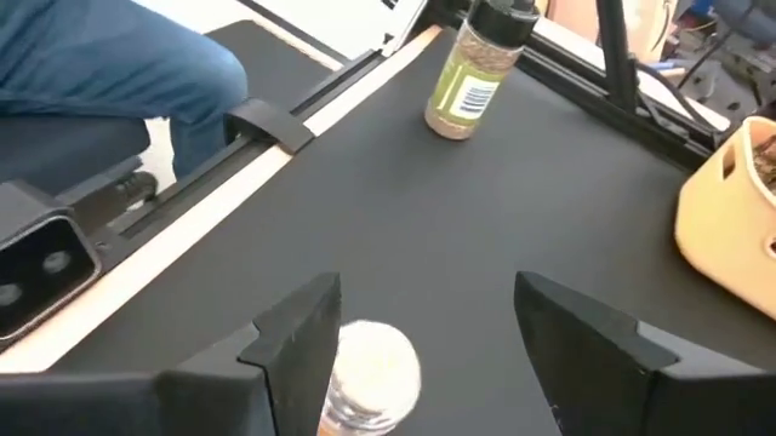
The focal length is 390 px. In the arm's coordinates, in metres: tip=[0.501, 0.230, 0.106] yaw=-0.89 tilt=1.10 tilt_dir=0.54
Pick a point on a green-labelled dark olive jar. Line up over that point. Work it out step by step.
Green-labelled dark olive jar: at (472, 74)
Spot straight below the gripper: (388, 345)
Offset right in the picture ≈ 0.057 m
Offset up in the picture ≈ 0.199 m
Picture right, in the arm's axes = (cos(yaw), sin(yaw)) = (cos(-0.89), sin(-0.89)) = (0.629, -0.777)
Picture up, in the arm's axes = (-sin(yaw), cos(yaw)) = (0.777, 0.629)
Move = offset right * picture right + offset up * picture up = 0.057 * (0.629, -0.777) + 0.199 * (0.777, 0.629) = (0.190, 0.081) m
Goal = tip + move = (0.501, 0.230) + (0.190, 0.081) = (0.691, 0.311) m
Length of the move = sqrt(0.190^2 + 0.081^2) = 0.207 m
Lined up before moving (within 0.02 m)? 0.207 >= 0.02, so no
